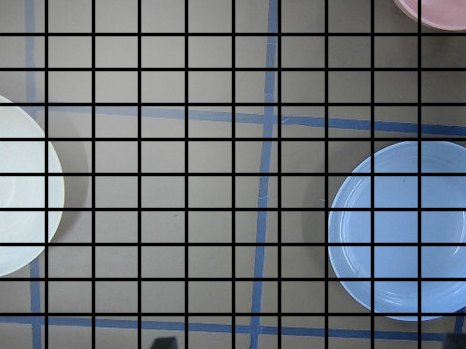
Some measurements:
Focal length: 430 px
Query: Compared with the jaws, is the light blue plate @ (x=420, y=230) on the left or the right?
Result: Right
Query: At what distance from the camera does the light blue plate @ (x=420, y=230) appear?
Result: 19.0 inches
